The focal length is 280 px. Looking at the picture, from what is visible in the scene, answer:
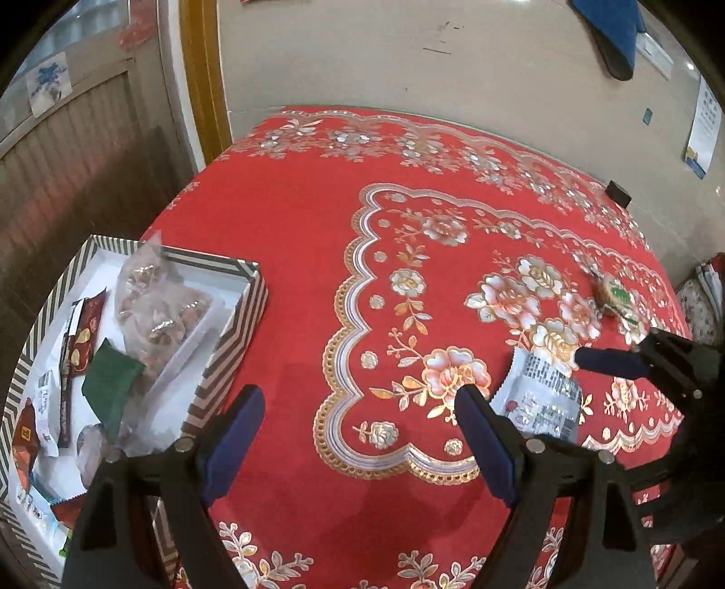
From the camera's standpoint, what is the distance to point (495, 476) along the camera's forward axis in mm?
68

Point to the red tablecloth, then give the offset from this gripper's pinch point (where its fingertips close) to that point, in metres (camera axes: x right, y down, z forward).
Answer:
(290, 253), offset (-0.056, -0.083, 0.091)

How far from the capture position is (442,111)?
0.46 metres

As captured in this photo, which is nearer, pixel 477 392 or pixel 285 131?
pixel 477 392

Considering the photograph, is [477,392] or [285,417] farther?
[285,417]

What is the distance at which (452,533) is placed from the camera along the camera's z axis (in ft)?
0.38

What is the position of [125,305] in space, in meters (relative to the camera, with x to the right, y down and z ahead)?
(-0.169, -0.005, 0.150)

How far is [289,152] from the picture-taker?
1.059ft

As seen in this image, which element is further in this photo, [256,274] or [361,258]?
[361,258]

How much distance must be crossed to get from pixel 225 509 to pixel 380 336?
150 mm

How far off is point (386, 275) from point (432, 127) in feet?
1.29

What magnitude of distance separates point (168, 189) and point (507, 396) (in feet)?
2.19

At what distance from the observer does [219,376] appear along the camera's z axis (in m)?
0.14

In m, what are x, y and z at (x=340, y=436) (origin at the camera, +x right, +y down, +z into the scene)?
(-0.010, 0.072, 0.148)

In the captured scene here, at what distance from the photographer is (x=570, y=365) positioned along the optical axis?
7.10 inches

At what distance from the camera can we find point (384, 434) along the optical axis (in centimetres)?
15.0

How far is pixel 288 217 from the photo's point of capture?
0.25 metres

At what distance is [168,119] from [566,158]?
0.89 m
